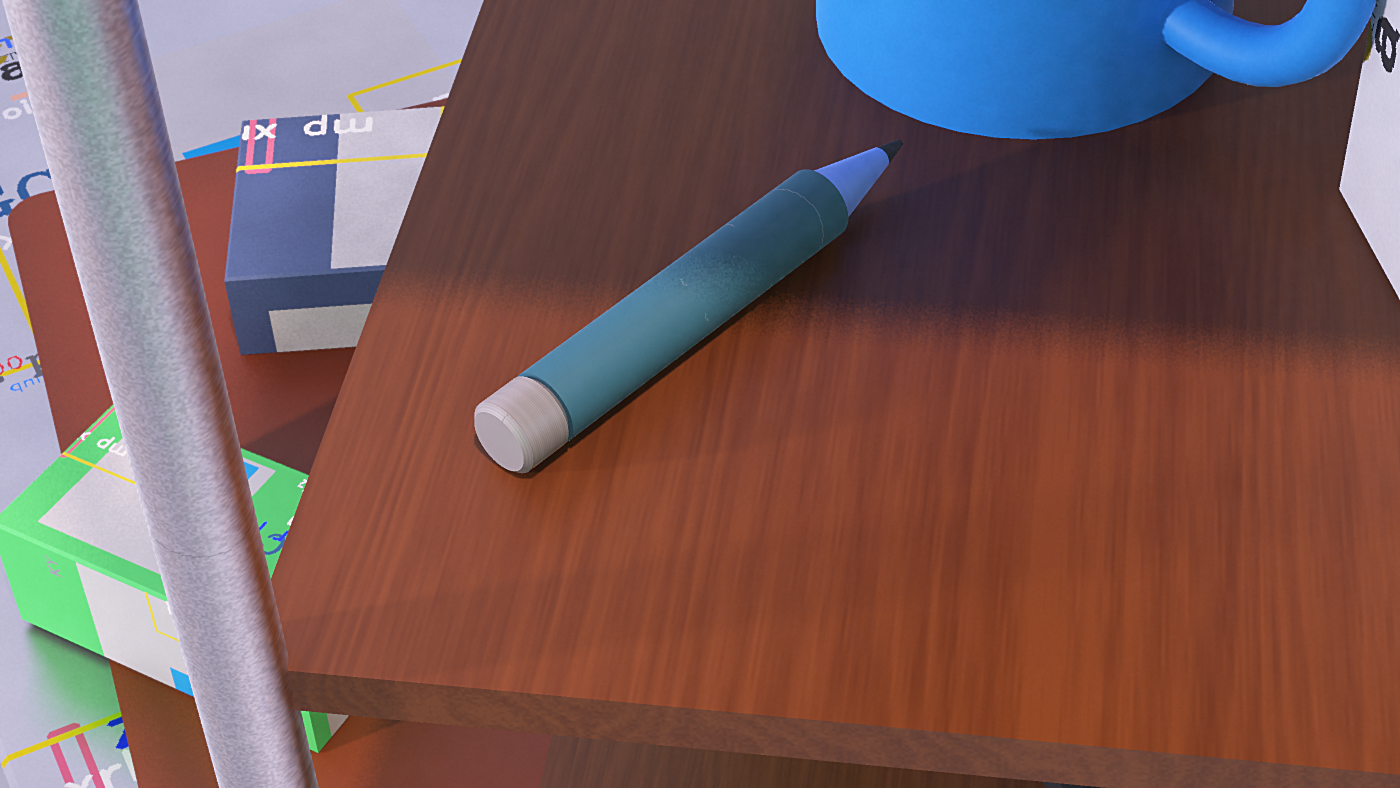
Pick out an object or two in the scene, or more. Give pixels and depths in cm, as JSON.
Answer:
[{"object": "marker", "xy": [672, 311], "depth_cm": 37.2}]

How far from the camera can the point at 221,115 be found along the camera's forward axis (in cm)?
78.3

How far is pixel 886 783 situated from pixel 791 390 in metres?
0.216

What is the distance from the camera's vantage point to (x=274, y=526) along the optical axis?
596 mm

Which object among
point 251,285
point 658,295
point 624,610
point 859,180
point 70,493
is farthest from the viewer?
point 251,285

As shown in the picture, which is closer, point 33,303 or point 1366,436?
point 1366,436

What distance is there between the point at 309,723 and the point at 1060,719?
0.295 metres

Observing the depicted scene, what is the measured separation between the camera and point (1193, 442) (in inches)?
14.31

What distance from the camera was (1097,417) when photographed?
0.368 m

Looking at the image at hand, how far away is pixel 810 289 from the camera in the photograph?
0.392 m

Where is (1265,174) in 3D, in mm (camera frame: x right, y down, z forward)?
(95, -37, 409)

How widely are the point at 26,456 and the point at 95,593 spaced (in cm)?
9.0

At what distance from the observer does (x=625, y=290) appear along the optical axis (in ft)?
1.289

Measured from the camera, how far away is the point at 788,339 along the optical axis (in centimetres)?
38.3

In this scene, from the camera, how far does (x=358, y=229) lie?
69.0cm

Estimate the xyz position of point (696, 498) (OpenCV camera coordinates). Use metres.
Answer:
(-0.001, 0.015, 0.359)

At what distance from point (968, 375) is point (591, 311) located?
0.061 meters

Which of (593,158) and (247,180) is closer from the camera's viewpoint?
(593,158)
